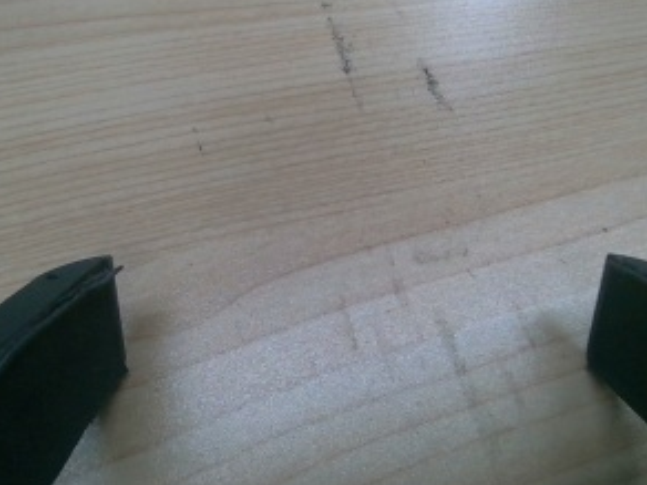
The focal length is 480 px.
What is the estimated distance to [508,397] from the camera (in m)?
0.097

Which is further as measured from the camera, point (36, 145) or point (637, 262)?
point (36, 145)

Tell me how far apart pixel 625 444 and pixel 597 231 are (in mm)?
46

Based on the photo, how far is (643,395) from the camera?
76mm

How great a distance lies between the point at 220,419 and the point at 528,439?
0.060 metres

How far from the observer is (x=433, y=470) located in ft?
0.296

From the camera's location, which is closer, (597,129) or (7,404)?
(7,404)

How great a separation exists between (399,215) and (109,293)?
66mm

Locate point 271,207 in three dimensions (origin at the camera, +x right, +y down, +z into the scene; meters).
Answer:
(-0.013, -0.008, 0.114)

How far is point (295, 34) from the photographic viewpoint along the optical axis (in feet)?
0.459

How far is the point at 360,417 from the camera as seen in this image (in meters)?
0.094

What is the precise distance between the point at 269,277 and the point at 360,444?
3.9 cm

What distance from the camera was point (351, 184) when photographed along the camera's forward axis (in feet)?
0.386

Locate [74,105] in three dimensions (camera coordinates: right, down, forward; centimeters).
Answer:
(-6.7, -3.7, 12.6)

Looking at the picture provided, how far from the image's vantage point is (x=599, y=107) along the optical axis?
5.15 inches

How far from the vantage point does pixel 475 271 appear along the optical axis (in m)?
0.109

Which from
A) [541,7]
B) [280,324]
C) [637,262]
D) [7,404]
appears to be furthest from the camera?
[541,7]

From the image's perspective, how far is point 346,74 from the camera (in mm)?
134

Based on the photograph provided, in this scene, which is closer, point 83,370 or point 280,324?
point 83,370

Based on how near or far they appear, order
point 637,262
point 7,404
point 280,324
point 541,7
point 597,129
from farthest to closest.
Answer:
point 541,7 → point 597,129 → point 280,324 → point 637,262 → point 7,404

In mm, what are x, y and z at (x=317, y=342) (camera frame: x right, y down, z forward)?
(-1, 21, 100)

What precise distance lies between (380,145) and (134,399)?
0.082 metres

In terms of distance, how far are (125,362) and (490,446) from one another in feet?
0.241
